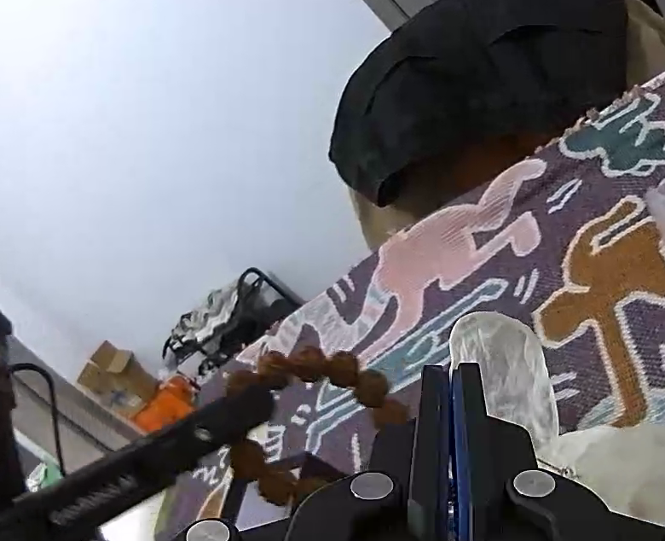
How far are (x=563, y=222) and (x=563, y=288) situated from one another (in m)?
0.078

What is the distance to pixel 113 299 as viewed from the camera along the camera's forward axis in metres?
2.405

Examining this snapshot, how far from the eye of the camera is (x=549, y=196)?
43.7 centimetres

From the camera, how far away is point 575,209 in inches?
15.55

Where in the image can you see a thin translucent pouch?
[508,369]

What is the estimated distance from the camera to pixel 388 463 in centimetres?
9.5

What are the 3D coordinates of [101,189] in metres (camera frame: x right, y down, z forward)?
(-0.988, -0.324, 2.056)

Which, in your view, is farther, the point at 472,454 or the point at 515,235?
the point at 515,235

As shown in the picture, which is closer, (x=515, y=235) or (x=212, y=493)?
(x=515, y=235)

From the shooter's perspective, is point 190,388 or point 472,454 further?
point 190,388

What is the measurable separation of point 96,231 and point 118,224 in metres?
0.133

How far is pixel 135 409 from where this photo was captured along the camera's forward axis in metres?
2.652

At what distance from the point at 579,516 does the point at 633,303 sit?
27.0 centimetres

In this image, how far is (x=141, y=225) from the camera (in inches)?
83.85

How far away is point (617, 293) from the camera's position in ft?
1.003

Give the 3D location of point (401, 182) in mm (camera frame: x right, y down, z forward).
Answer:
(95, -122, 715)

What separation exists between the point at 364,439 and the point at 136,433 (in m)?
2.726

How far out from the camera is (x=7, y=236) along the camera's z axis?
7.524 ft
